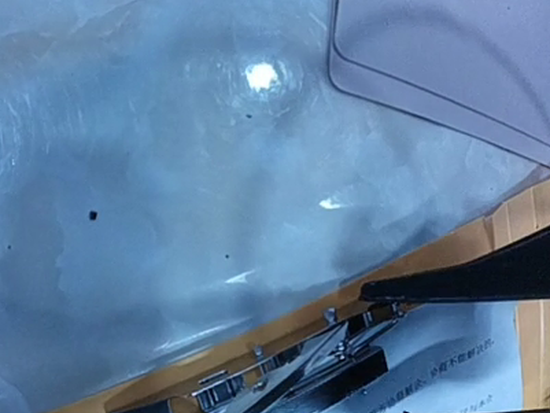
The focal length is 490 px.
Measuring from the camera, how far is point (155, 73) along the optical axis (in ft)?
0.379

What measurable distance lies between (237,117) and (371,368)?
0.085 meters

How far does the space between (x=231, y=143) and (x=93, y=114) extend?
0.120ft

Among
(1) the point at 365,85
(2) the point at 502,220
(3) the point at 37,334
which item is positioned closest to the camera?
(3) the point at 37,334

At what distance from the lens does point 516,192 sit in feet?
0.640

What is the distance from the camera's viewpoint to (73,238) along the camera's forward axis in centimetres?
10.6

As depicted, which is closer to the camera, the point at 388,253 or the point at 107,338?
the point at 107,338

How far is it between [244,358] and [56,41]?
0.095 metres

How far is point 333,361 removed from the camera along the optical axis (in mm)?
138

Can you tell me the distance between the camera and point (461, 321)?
166mm

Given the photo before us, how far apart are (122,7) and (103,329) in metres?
0.081

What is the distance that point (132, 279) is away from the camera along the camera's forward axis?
0.373 feet

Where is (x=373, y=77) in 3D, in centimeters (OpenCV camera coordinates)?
(3.2, -4.1, 15.0)

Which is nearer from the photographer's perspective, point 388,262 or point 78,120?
point 78,120

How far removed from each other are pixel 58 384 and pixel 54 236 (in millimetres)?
37

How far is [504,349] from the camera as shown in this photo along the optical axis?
0.599ft

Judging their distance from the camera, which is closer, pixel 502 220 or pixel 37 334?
pixel 37 334

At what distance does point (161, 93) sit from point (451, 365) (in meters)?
0.137

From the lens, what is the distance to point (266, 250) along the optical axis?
13.2 cm

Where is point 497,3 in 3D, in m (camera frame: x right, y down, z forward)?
(0.099, -0.087, 0.185)

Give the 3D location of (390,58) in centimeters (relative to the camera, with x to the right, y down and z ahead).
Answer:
(3.9, -4.9, 15.4)

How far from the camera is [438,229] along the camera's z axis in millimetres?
168

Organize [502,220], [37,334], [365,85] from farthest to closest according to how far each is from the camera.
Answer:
1. [502,220]
2. [365,85]
3. [37,334]
